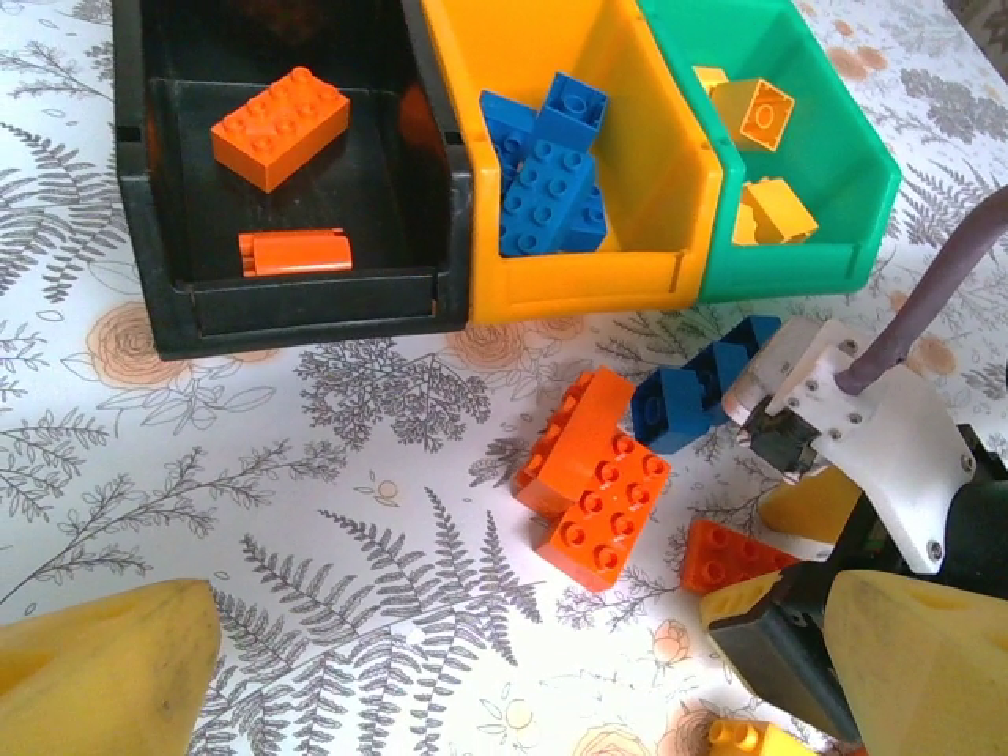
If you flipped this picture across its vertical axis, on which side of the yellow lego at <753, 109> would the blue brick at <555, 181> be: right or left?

Right

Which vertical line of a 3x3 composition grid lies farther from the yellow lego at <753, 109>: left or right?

Left

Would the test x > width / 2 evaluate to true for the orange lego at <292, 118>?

No

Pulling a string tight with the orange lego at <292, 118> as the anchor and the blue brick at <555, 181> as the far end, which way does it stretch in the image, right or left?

Right

